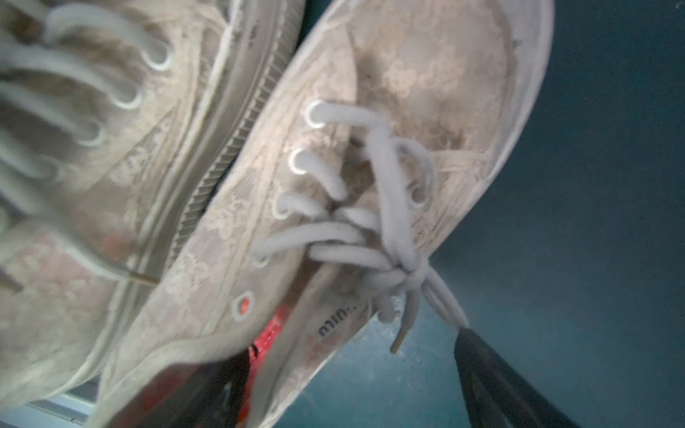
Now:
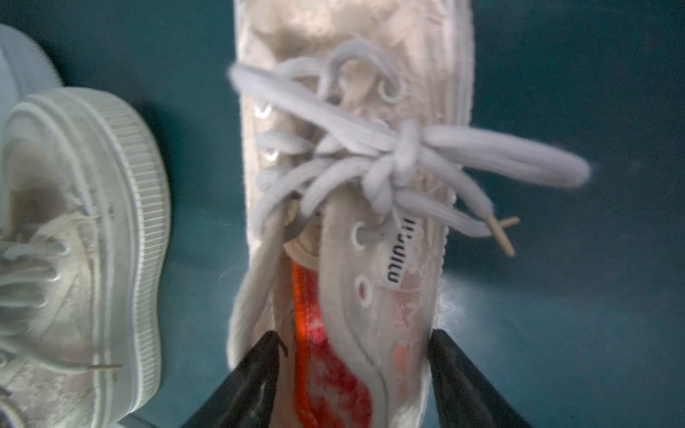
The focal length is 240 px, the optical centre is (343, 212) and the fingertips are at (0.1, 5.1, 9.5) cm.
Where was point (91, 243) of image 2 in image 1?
[208, 70]
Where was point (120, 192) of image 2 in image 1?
[271, 9]
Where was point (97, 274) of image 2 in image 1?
[196, 126]
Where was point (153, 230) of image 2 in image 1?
[265, 96]
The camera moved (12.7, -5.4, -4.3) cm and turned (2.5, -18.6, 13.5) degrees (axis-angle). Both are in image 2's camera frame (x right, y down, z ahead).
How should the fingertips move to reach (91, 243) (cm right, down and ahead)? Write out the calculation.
Match in image 1: (208, 70)
Lens distortion: small
Without the rotation = (208, 70) rotated by (-2.5, 18.6, -13.5) degrees = (276, 122)
Shift in x = 276 − 91 = 185 px
Pixels from centre = 276 − 343 = -67 px
Depth = (focal length × move right − pixels from centre × move ahead) / shift = (240 × 12.7 − (-67) × (-4.3)) / 185 = (3048 − 288.1) / 185 = 2759.9 / 185 = 14.9 cm
Right of the camera = (x − centre x) × depth / focal length = (91 − 343) × 14.9 / 240 = -15.6 cm
Down from the camera = (y − centre y) × depth / focal length = (243 − 212) × 14.9 / 240 = 1.9 cm
From the fingertips = (right, down, depth) − fingertips = (-15.6, 1.9, 14.9) − (0.1, 5.1, 9.5) = (-15.7, -3.2, 5.4) cm
Would closing now pinch that exact spot? no
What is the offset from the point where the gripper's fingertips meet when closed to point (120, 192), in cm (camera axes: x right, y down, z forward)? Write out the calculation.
Match in image 1: (271, 9)
Lens distortion: small
Without the rotation = (271, 9) rotated by (-2.5, 18.6, -13.5) degrees = (312, 50)
Shift in x = 312 − 120 = 192 px
Pixels from centre = 312 − 343 = -31 px
Depth = (focal length × move right − pixels from centre × move ahead) / shift = (240 × 12.7 − (-31) × (-4.3)) / 192 = (3048 − 133.3) / 192 = 2914.7 / 192 = 15.2 cm
Right of the camera = (x − centre x) × depth / focal length = (120 − 343) × 15.2 / 240 = -14.1 cm
Down from the camera = (y − centre y) × depth / focal length = (192 − 212) × 15.2 / 240 = -1.3 cm
From the fingertips = (right, down, depth) − fingertips = (-14.1, -1.3, 15.2) − (0.1, 5.1, 9.5) = (-14.2, -6.4, 5.7) cm
Would closing now pinch that exact spot? no
